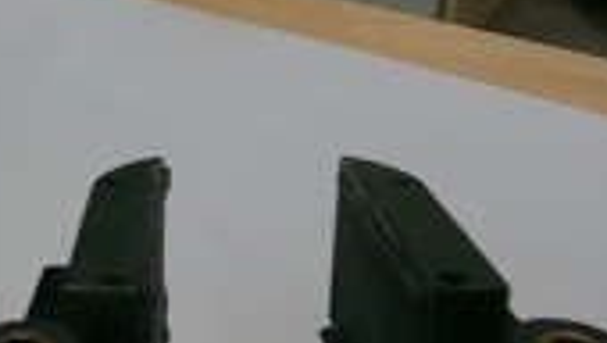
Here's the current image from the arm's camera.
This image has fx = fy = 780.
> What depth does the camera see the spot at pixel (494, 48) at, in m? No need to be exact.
Around 0.51m.
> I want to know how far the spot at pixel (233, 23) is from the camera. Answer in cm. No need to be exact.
Maybe 50cm.
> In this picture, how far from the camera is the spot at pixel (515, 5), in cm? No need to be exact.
Roughly 189cm from the viewpoint.
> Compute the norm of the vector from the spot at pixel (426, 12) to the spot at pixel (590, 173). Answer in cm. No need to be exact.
approx 127cm
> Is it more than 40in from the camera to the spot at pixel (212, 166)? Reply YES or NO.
NO
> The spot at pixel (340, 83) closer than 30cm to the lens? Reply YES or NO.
NO
